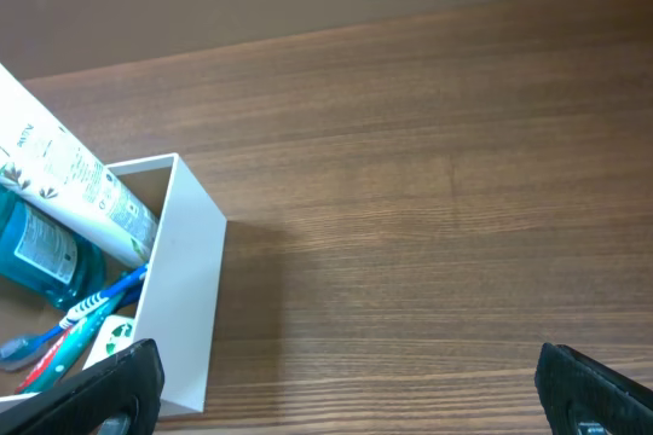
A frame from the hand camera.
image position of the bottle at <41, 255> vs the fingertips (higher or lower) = higher
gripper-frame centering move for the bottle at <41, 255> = left: 26.1 centimeters / down: 9.0 centimeters
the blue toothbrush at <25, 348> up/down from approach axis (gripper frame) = down: 16.7 centimeters
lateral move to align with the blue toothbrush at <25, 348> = left: 28.3 centimeters
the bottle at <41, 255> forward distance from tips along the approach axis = 20.2 centimeters
